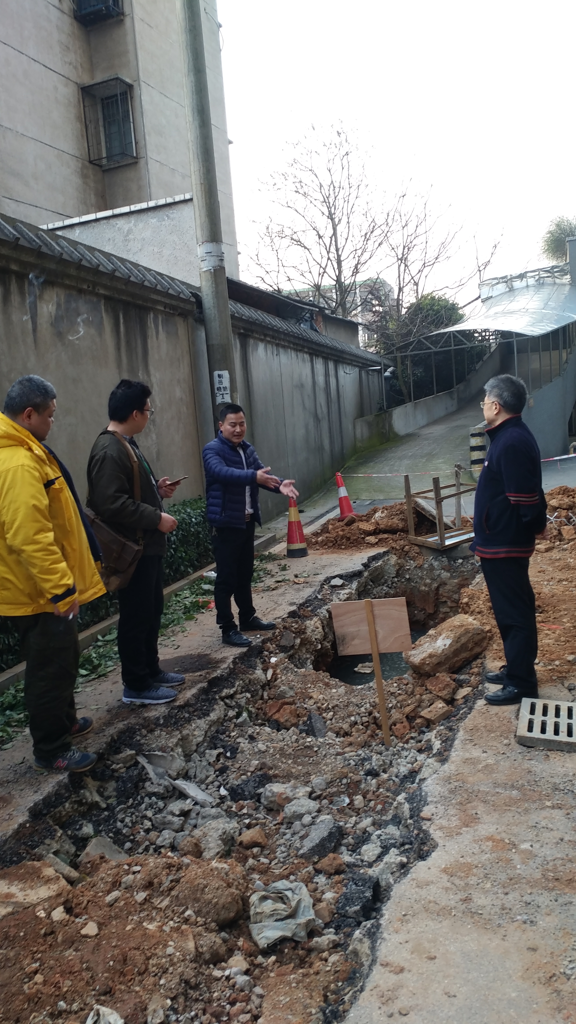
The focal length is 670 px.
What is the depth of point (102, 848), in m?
2.926
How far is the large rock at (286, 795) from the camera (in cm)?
348.0
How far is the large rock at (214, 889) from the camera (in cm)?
249.8
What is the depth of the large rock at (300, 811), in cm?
331.2
